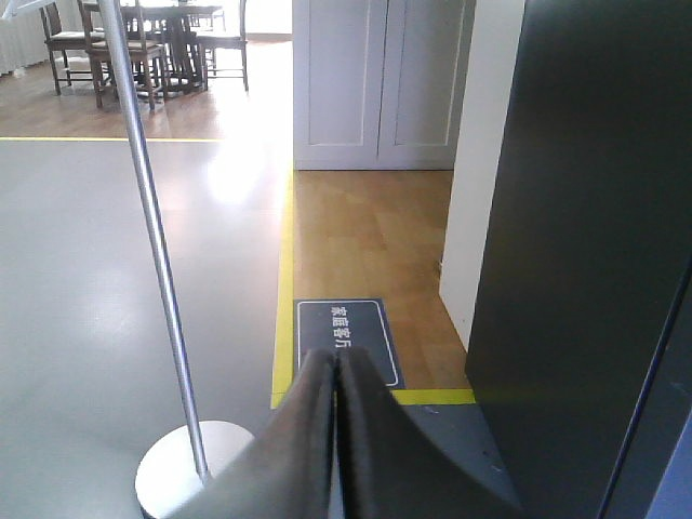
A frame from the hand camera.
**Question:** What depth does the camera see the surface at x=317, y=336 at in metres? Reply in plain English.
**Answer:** The depth is 1.72 m.

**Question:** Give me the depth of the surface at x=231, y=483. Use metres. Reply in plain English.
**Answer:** I'd estimate 0.07 m.

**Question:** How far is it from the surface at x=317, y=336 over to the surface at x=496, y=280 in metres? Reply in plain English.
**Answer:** Roughly 0.67 m in a straight line.

